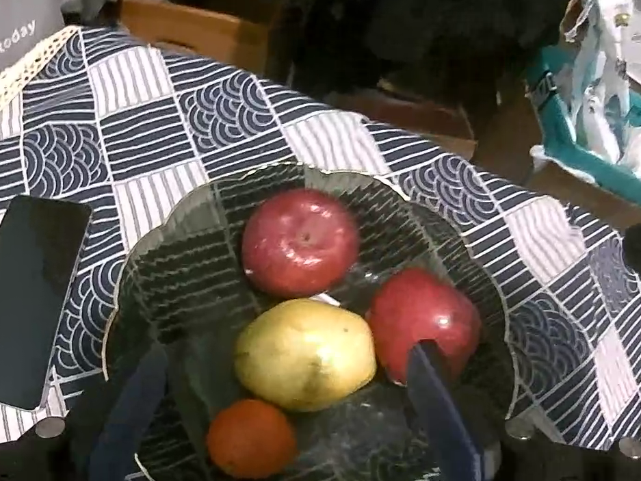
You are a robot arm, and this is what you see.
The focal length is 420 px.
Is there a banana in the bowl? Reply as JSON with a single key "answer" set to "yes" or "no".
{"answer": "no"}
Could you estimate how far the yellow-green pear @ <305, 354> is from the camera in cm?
21.2 cm
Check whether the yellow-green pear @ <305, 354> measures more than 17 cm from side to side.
no
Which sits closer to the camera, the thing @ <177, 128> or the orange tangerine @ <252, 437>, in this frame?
the orange tangerine
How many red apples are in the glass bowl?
There are two red apples in the bowl.
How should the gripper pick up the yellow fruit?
Gently, around its middle, without squeezing hard.
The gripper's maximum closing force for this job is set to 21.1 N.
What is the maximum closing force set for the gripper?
21.1 N
